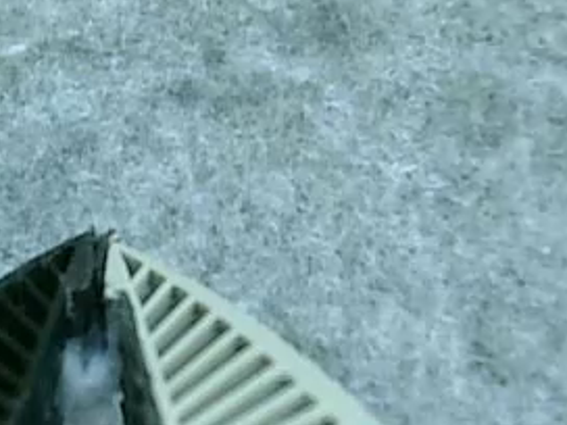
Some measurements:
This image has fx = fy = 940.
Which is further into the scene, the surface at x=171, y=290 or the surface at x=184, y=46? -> surface at x=184, y=46
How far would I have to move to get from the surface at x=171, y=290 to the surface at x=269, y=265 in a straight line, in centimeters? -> 2.9
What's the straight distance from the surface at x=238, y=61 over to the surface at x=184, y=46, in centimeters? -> 0.9
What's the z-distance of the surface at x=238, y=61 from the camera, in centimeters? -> 14.4
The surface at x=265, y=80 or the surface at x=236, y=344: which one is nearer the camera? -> surface at x=236, y=344
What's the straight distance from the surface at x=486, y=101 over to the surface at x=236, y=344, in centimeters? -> 6.4
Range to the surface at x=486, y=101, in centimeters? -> 15.0
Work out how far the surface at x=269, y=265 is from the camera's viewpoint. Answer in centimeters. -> 14.5
